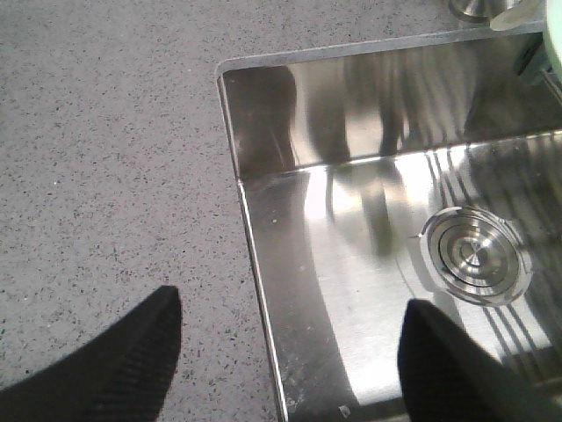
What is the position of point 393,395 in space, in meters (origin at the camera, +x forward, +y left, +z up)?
(0.477, -0.136, -0.221)

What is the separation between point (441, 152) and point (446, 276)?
0.617ft

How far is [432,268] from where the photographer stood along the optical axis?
0.55 m

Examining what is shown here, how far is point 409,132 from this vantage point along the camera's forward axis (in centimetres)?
60.3

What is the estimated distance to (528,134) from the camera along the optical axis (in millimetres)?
629

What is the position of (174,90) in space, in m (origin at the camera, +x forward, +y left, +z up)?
(0.410, 0.090, 0.097)

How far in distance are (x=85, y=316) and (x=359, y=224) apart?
0.39m

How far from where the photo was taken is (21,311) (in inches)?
11.66

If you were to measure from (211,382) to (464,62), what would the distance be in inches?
16.90

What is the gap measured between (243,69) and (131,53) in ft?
0.38

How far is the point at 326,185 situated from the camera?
2.015ft

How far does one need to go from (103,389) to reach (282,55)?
0.37 m

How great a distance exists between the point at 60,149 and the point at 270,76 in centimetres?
21.2

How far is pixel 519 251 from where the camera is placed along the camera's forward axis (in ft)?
1.88

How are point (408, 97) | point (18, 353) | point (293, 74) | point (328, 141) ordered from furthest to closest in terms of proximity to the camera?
point (328, 141) > point (408, 97) > point (293, 74) > point (18, 353)

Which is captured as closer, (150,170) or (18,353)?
(18,353)

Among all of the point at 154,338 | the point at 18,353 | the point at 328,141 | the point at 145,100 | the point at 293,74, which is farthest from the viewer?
the point at 328,141

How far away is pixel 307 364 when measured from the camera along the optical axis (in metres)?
0.48

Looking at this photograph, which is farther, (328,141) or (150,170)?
(328,141)

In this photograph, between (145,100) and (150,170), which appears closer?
(150,170)

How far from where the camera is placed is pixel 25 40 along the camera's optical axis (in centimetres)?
45.0

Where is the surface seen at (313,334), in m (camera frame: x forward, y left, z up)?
(0.504, -0.051, -0.165)

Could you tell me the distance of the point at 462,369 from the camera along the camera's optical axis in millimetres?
81
